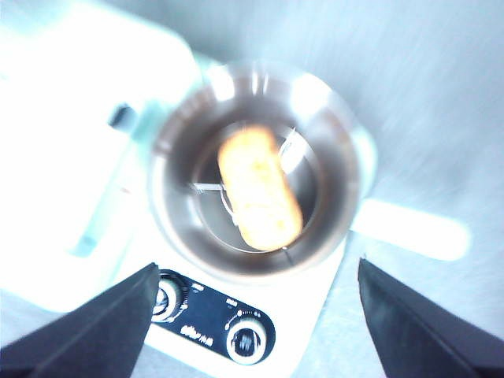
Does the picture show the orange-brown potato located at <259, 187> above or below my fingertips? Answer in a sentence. In the picture, the orange-brown potato located at <259, 187> is above the fingertips.
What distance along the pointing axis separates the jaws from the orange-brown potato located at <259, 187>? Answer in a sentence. Counting only the direction the gripper points, the orange-brown potato located at <259, 187> is ahead of the jaw tips by 12.9 centimeters.
